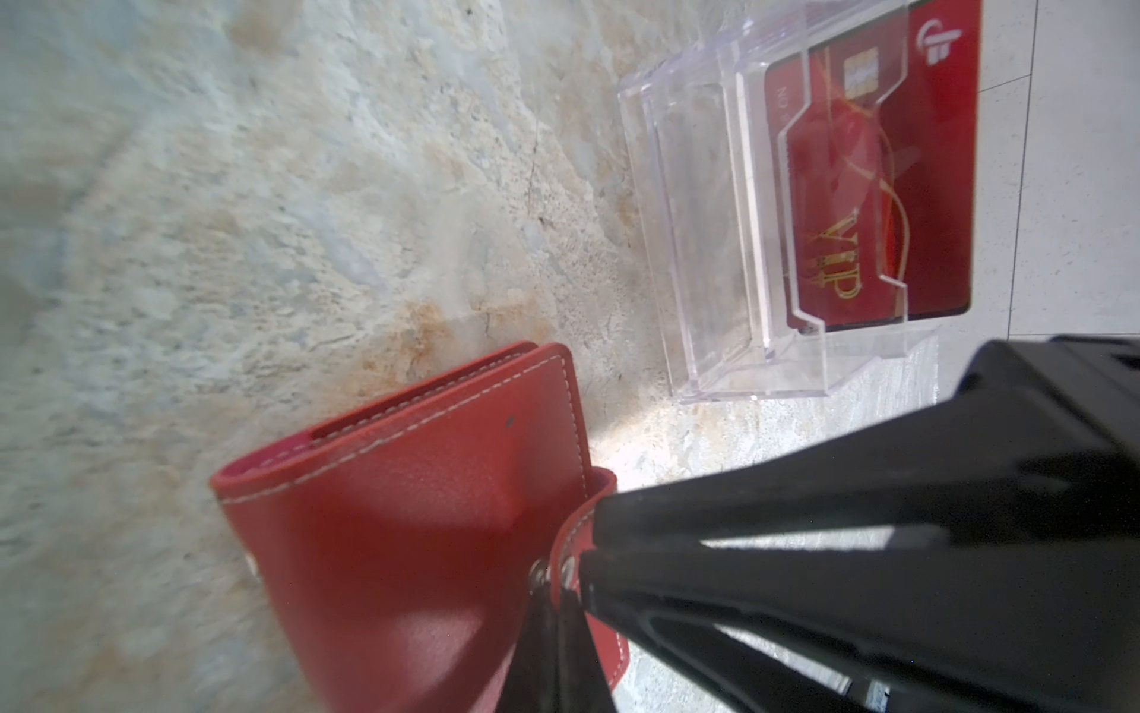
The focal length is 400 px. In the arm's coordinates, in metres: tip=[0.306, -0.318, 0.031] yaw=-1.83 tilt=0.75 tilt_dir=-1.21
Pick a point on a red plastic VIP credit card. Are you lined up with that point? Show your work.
Red plastic VIP credit card: at (865, 203)
Going straight down, the gripper lands at: (515, 579)
Offset right in the image ≈ 0.111 m
Offset up in the image ≈ 0.102 m
Image right, in the arm's axes = (cos(yaw), sin(yaw)) = (cos(-1.83), sin(-1.83)) = (-0.256, -0.967)
Image up, in the arm's axes = (-sin(yaw), cos(yaw)) = (0.967, -0.256)
Move = offset right · image right + offset up · image up = 0.111 · (-0.256, -0.967) + 0.102 · (0.967, -0.256) = (0.070, -0.133) m
New position = tip + move = (0.306, -0.318) + (0.070, -0.133) = (0.376, -0.451) m
Length of the move = √(0.070² + (-0.133)²) = 0.150 m
Lined up (within 0.02 m)? 0.150 ≥ 0.02, so no
